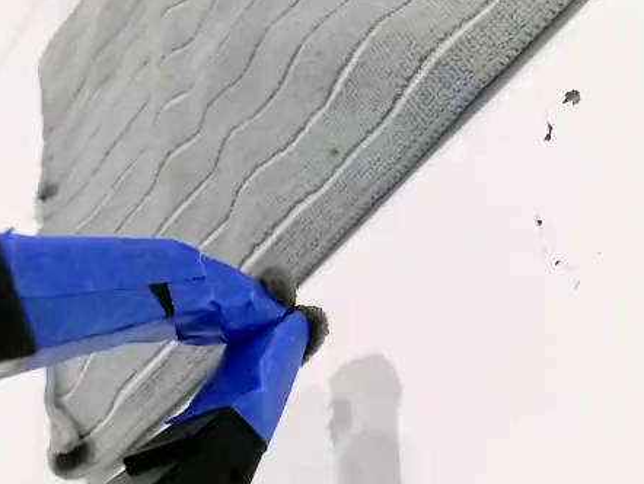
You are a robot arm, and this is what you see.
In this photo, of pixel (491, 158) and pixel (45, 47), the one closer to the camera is pixel (491, 158).
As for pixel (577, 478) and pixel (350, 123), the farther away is pixel (350, 123).
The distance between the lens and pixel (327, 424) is 15.7 cm.
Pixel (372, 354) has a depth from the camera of 15.5 cm.
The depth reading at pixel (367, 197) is 16.7 cm.
